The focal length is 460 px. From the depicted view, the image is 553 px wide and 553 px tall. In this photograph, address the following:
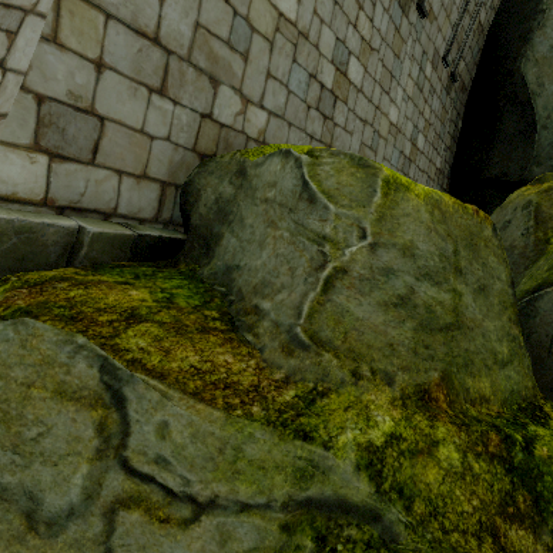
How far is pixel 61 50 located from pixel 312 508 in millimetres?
3208

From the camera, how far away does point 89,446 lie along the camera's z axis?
6.06ft

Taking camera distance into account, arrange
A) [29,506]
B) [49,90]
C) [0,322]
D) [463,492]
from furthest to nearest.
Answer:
[49,90] → [0,322] → [29,506] → [463,492]

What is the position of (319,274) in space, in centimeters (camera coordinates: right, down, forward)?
(22, -1, 225)

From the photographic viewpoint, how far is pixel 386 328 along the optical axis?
7.19 ft

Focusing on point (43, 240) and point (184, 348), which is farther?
point (43, 240)

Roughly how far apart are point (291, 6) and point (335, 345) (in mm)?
4436

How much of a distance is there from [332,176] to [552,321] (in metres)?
1.96

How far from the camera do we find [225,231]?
355 cm

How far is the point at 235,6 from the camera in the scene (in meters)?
4.34

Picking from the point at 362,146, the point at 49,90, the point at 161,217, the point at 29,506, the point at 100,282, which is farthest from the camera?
the point at 362,146

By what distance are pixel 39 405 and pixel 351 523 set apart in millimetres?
1274

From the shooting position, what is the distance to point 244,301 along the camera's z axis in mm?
2726

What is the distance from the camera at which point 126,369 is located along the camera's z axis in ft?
6.27

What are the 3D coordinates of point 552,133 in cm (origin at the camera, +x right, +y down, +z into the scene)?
(664, -345, 1007)

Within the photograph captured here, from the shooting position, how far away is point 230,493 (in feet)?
5.46

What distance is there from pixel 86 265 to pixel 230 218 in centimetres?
105

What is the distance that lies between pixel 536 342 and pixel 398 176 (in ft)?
5.45

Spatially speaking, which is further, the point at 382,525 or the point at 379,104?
the point at 379,104

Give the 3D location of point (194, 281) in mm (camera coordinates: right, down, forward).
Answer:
(-561, 26, 3334)

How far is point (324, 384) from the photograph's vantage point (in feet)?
6.64

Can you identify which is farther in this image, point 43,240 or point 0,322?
point 43,240

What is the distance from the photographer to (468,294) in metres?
2.42
